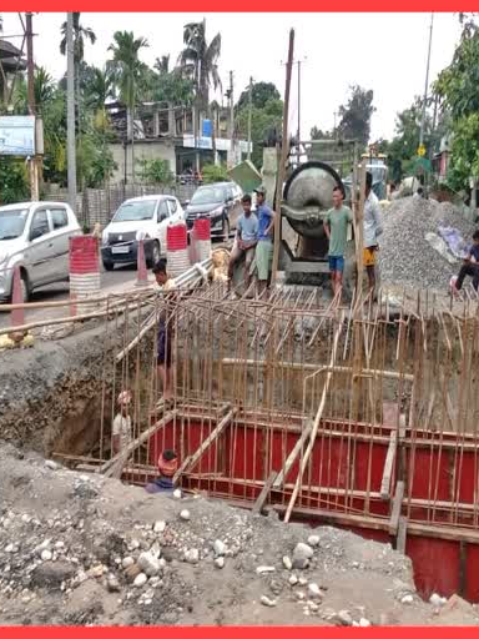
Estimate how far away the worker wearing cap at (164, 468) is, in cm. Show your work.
Edges: (172, 449), (153, 493)
True span ~ 37.5 cm
Span in pixels = sqrt((172 - 153)**2 + (493 - 449)**2) = 48 px
Focal length ~ 770 px
Depth = focal length * true span / span in pixels = 770 * 37.5 / 48 = 601.6 cm
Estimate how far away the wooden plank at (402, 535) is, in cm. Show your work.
Edges: (402, 515), (400, 553)
True span ~ 29.9 cm
Span in pixels = sqrt((402 - 400)**2 + (553 - 515)**2) = 38 px
Depth = focal length * true span / span in pixels = 770 * 29.9 / 38 = 605.9 cm
